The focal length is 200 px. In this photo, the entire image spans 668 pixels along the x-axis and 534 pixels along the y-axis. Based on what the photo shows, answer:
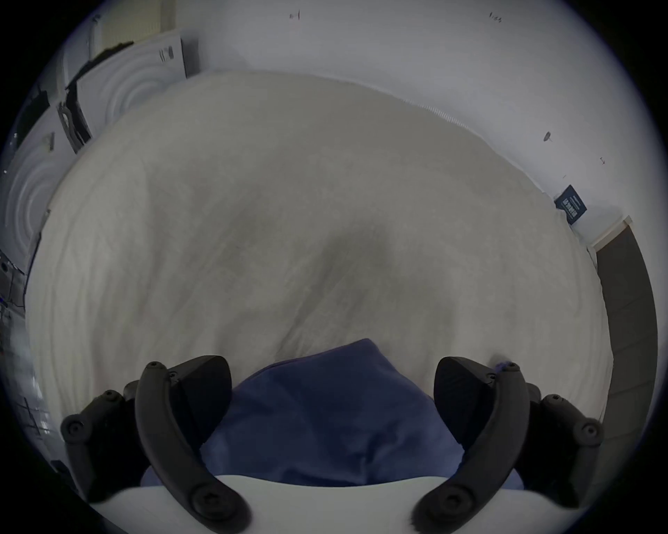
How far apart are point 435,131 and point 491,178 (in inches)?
5.70

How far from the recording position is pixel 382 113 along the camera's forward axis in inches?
11.63

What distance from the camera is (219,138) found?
0.196 m

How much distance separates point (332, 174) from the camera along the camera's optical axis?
0.184m

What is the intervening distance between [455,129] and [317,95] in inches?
13.85

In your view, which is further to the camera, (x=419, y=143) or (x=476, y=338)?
(x=419, y=143)

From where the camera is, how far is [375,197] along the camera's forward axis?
17.9 cm

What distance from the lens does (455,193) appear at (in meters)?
0.209

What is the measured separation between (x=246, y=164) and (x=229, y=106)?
0.220 meters

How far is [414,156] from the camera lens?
230mm

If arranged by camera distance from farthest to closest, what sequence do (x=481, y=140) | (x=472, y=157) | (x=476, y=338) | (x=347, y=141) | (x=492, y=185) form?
1. (x=481, y=140)
2. (x=472, y=157)
3. (x=492, y=185)
4. (x=347, y=141)
5. (x=476, y=338)

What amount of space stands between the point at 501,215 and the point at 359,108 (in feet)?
1.008

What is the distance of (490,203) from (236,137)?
1.196 feet

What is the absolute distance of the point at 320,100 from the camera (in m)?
0.285

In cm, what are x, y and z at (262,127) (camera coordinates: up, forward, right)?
(19.1, 21.4, -9.8)

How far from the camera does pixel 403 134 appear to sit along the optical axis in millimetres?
261

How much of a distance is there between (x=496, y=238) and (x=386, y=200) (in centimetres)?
15.3

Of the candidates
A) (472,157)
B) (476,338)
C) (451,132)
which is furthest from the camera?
(451,132)

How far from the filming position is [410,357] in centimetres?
13.0

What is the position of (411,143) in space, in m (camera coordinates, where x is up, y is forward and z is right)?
(0.190, 0.249, 0.119)

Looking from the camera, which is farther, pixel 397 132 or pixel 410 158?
pixel 397 132

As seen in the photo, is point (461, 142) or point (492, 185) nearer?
point (492, 185)

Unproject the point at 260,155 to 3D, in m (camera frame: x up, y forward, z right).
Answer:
(0.123, 0.186, -0.081)
